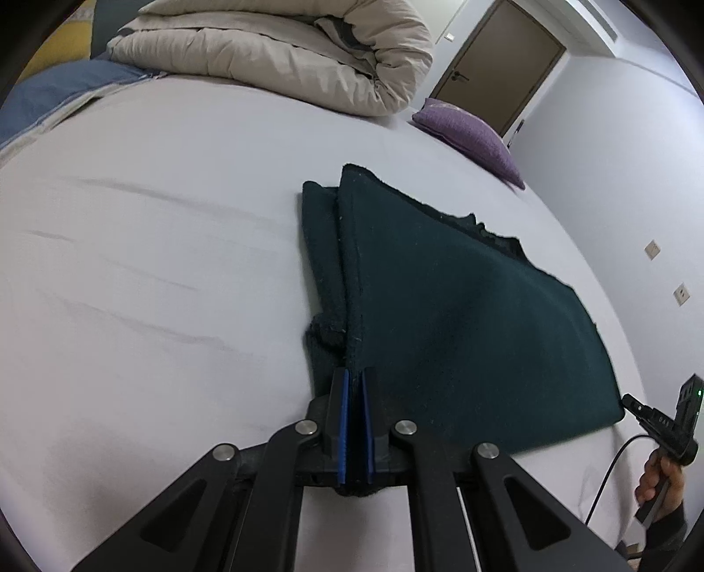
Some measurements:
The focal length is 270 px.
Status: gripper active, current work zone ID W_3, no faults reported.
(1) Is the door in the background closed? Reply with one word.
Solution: Yes
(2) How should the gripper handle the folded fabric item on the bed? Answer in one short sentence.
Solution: Pinch the folded edge gently and move it slowly so the fabric doesn't snag or unfold.
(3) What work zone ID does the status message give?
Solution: Work zone W_3
(4) Is the white bed sheet at (154, 273) more than 60 millimeters from where the picture was taken? Return JSON.
Solution: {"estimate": true}
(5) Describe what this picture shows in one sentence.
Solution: A gripper reaches over a bed toward a folded dark green garment, with a rolled-up quilt, a purple pillow and a door behind it, and a hand holding another device at the right.
